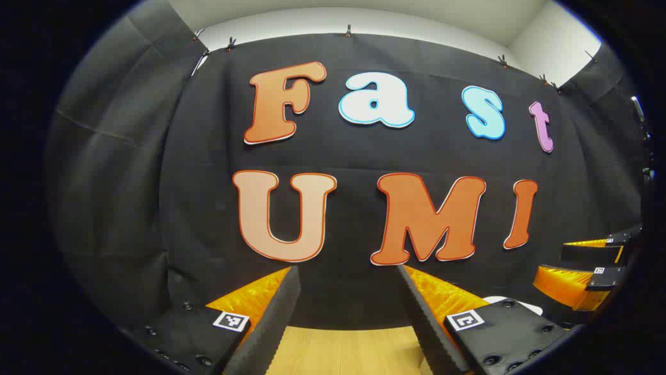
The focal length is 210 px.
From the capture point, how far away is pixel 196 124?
0.558m

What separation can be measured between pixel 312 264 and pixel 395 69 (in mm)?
731

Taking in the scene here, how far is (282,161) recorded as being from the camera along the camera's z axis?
547mm

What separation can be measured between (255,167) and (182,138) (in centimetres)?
31.8

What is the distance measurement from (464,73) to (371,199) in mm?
649

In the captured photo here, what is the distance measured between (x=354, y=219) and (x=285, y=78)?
1.781 feet

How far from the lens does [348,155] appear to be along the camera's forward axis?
20.90 inches

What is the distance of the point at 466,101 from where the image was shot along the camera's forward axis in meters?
0.515

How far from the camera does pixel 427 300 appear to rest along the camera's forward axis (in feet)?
0.285

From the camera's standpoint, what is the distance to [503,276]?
43.9 centimetres

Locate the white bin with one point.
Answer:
(536, 310)

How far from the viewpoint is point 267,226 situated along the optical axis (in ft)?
1.747

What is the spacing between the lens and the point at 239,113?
584mm

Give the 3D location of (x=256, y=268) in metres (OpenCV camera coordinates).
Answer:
(-0.225, 0.268, 0.522)

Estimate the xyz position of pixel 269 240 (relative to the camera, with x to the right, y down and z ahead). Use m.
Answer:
(-0.177, 0.166, 0.527)
